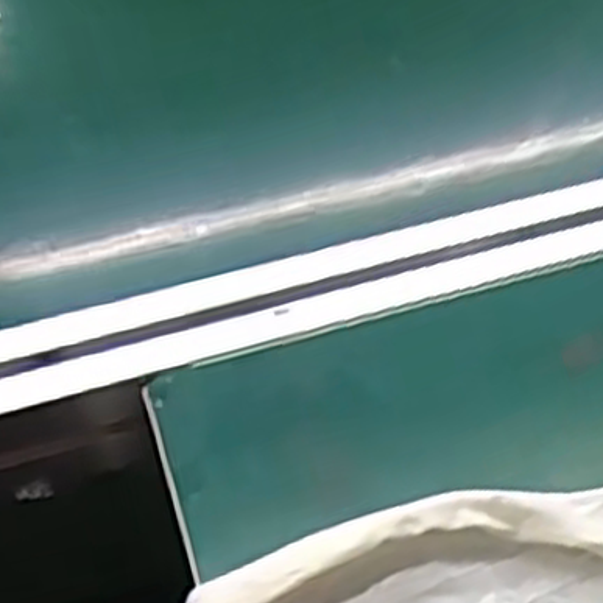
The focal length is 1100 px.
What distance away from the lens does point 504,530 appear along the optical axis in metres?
0.373

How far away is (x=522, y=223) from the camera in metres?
0.476

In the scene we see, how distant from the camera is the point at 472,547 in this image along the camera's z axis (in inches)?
14.73

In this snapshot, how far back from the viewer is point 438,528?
37.1 centimetres

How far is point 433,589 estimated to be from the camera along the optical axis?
37.2 cm

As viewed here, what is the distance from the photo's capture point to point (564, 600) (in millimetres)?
370

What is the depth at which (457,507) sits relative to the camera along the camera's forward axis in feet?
1.222
